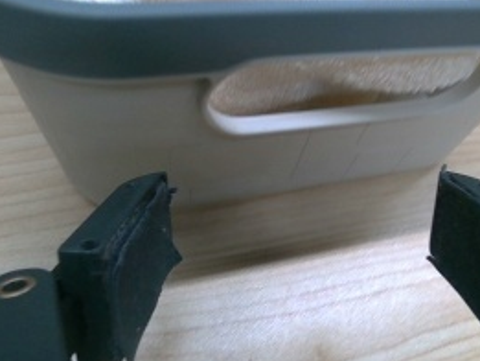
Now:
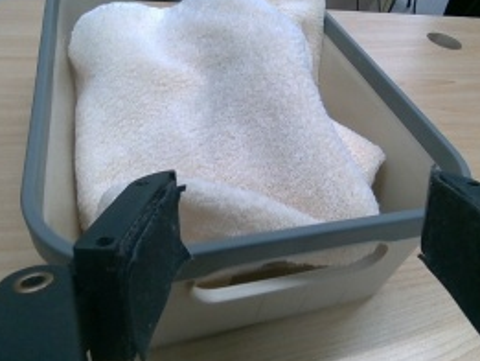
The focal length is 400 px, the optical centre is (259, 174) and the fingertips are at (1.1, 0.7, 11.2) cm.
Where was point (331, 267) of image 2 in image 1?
[408, 99]
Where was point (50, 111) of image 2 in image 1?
out of view
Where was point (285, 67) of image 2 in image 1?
out of view
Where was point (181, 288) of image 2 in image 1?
[189, 104]
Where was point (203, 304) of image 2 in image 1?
[223, 137]
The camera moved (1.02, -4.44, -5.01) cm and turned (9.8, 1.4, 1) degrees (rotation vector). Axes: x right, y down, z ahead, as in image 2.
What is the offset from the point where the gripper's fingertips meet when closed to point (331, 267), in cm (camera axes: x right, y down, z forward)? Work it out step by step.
Match in image 1: (408, 99)
Lens distortion: small
Corrected for the turn = (408, 99) rotated by (-9.8, -1.4, -1) degrees = (394, 166)
Disparity in y = 166 - 267 = -101 px
Pixels from centre = 166 - 174 = -8 px
Depth = (focal length * move down - pixels from centre * move ahead) / disparity = (400 * (-4.44) - (-8) * (-5.01)) / (-101) = (-1776 - 40.08) / (-101) = -1816.08 / (-101) = 18.0 cm
Right of the camera = (x - centre x) * depth / focal length = (331 - 259) * 18.0 / 400 = 3.2 cm
Down from the camera = (y - centre y) * depth / focal length = (267 - 174) * 18.0 / 400 = 4.2 cm
Offset = (right, down, depth) - fingertips = (3.2, 4.2, 18.0) - (1.1, 0.7, 11.2) = (2.1, 3.5, 6.8) cm
Between the fingers? no
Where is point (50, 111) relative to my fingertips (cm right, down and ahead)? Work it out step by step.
Match in image 1: out of view, so can't triangulate
Depth by eye: about 18.3 cm
Right of the camera = (x - centre x) * depth / focal length = (50 - 259) * 18.3 / 400 = -9.6 cm
Down from the camera = (y - centre y) * depth / focal length = (111 - 174) * 18.3 / 400 = -2.9 cm
Offset = (right, down, depth) - fingertips = (-9.6, -2.9, 18.3) - (1.1, 0.7, 11.2) = (-10.7, -3.6, 7.1) cm
Between the fingers? no
